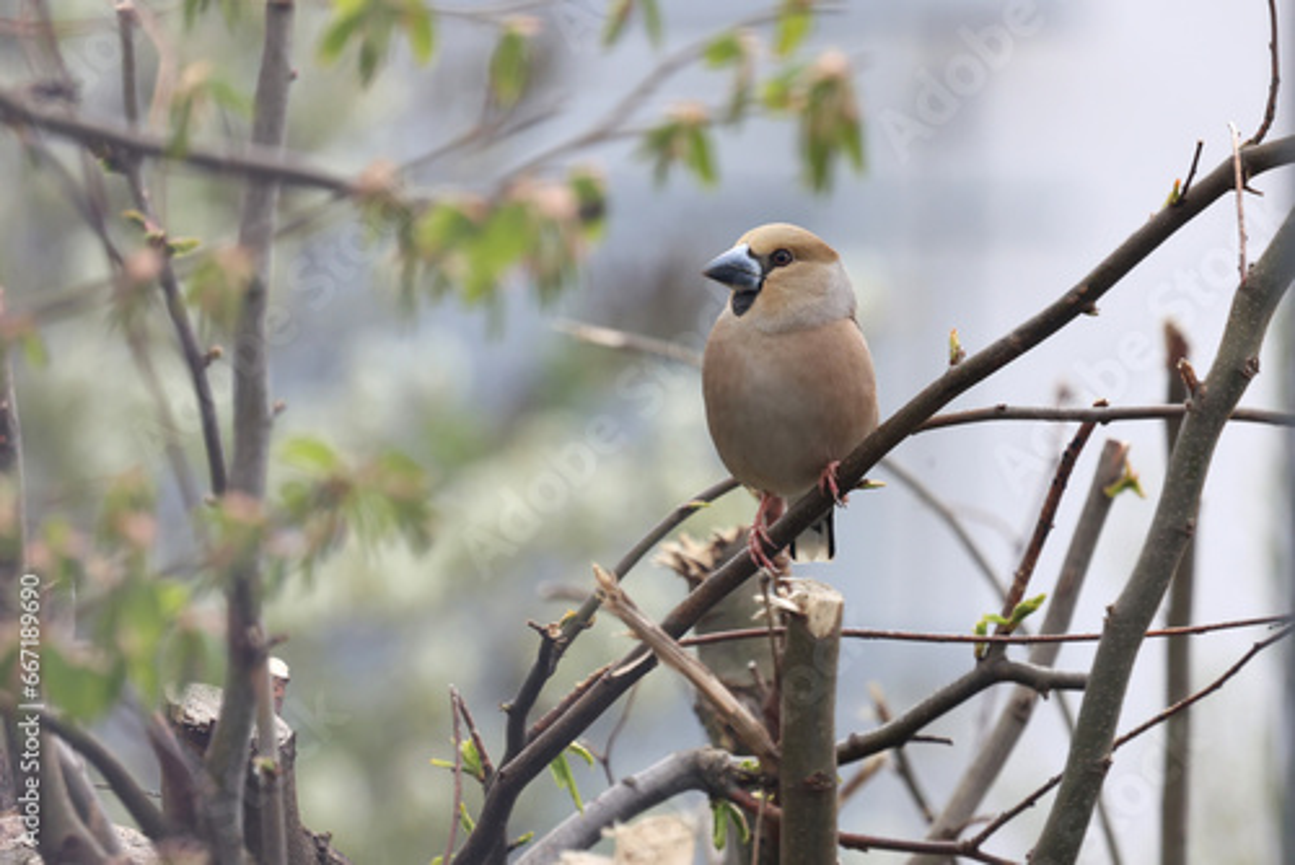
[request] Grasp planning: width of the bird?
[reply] about 6.9 cm
